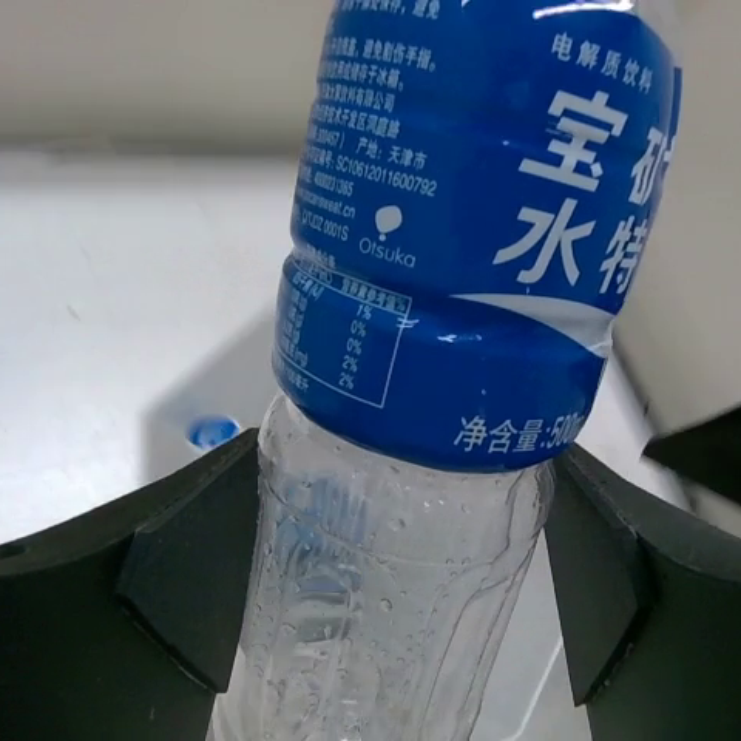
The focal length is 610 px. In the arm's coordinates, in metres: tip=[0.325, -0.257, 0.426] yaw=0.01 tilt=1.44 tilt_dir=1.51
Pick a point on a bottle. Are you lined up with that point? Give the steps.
Bottle: at (437, 372)
Going straight down, the gripper lands at: (403, 444)
Error right in the picture ≈ -0.020 m (as if seen from straight overhead; perspective puts the point's pixel right of the landing spot)
Error up in the picture ≈ -0.013 m (as if seen from straight overhead; perspective puts the point's pixel above the landing spot)
Picture right, in the arm's axes = (cos(yaw), sin(yaw)) = (cos(0.01), sin(0.01)) = (1.000, 0.010)
Picture up, in the arm's axes = (-sin(yaw), cos(yaw)) = (-0.010, 1.000)
Move = error right · picture right + error up · picture up = -0.020 · (1.000, 0.010) + (-0.013) · (-0.010, 1.000) = (-0.020, -0.013) m
Target = tip + move = (0.325, -0.257) + (-0.020, -0.013) = (0.305, -0.270) m
Length of the move = √((-0.020)² + (-0.013)²) = 0.024 m
Lined up (within 0.02 m)? 0.024 ≥ 0.02, so no
